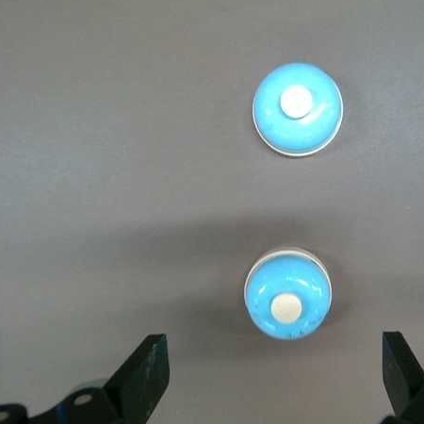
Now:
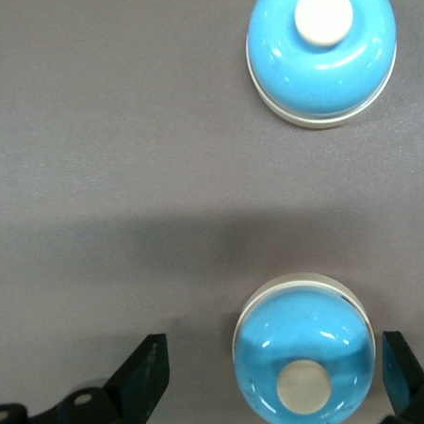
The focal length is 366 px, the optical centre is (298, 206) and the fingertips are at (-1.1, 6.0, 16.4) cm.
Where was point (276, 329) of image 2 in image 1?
[270, 278]
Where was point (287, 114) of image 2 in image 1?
[278, 150]
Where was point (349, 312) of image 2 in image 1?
[314, 269]
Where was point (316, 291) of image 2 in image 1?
[295, 257]
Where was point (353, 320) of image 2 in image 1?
[317, 274]
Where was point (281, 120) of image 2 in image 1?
[274, 152]
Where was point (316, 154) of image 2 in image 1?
[296, 173]
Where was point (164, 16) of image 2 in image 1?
[200, 87]
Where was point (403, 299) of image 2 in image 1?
[351, 263]
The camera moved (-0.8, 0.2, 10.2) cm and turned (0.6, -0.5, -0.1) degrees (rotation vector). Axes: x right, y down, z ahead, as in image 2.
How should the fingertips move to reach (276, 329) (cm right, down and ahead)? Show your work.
Match in image 1: (270, 278)
Lens distortion: small
With the camera's turn undone = (270, 278) rotated by (-0.6, 0.5, 0.1) degrees = (273, 282)
Shift in y = 282 - 329 = -47 px
Pixels from centre = 282 - 206 = 76 px
Depth = (focal length * move down - pixels from centre * move ahead) / shift = (366 * 0.2 - 76 * 10.2) / (-47) = (73.2 - 775.2) / (-47) = -702 / (-47) = 14.9 cm
Right of the camera = (x - centre x) * depth / focal length = (276 - 298) * 14.9 / 366 = -0.9 cm
Down from the camera = (y - centre y) * depth / focal length = (329 - 206) * 14.9 / 366 = 5.0 cm
From the fingertips = (right, down, depth) - fingertips = (-0.9, 5.0, 14.9) - (-1.1, 6.0, 16.4) = (0.2, -1.0, -1.5) cm
Between the fingers? maybe
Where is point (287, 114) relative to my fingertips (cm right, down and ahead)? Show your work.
Match in image 1: (278, 150)
Lens distortion: small
With the camera's turn undone = (278, 150) rotated by (-0.6, 0.5, 0.1) degrees = (281, 154)
Shift in y = 154 - 114 = 40 px
Pixels from centre = 154 - 206 = -52 px
Depth = (focal length * move down - pixels from centre * move ahead) / shift = (366 * 0.2 - (-52) * 10.2) / 40 = (73.2 - (-530.4)) / 40 = 603.6 / 40 = 15.1 cm
Right of the camera = (x - centre x) * depth / focal length = (287 - 298) * 15.1 / 366 = -0.5 cm
Down from the camera = (y - centre y) * depth / focal length = (114 - 206) * 15.1 / 366 = -3.8 cm
From the fingertips = (right, down, depth) - fingertips = (-0.5, -3.8, 15.1) - (-1.1, 6.0, 16.4) = (0.6, -9.8, -1.3) cm
Between the fingers? no
